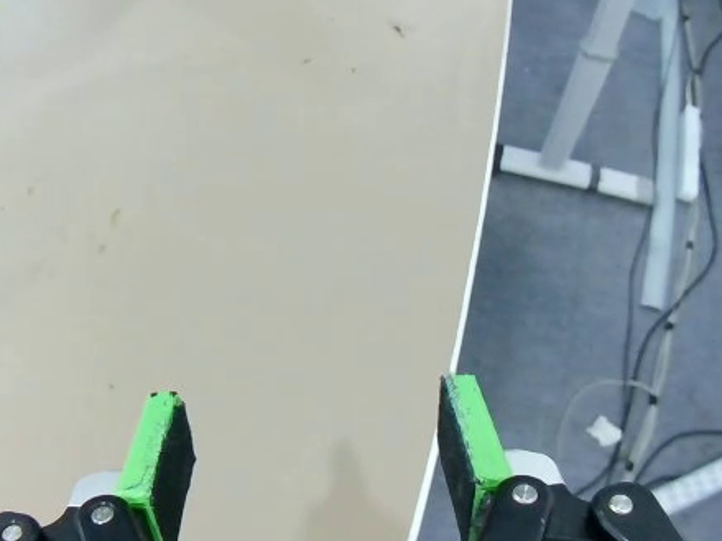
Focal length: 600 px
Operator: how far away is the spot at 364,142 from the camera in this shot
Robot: 14.2 in.
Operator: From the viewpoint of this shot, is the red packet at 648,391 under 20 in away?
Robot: Not in this picture.
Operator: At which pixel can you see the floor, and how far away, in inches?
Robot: 560,288, 48.6 in
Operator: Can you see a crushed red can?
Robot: Nope.
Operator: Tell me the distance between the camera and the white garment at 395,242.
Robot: White garment not found.
